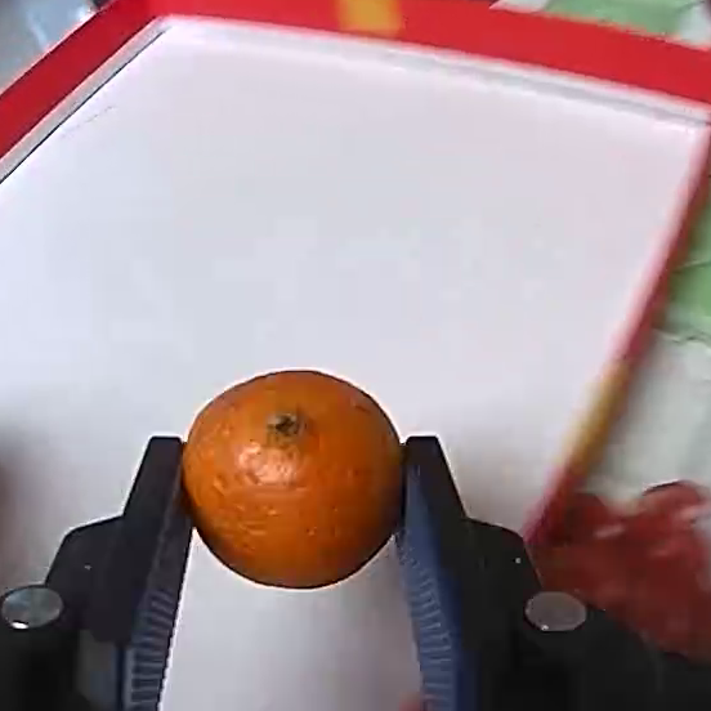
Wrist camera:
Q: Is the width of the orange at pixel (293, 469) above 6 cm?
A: no
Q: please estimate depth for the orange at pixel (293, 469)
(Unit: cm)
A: I'd say 10.5 cm.
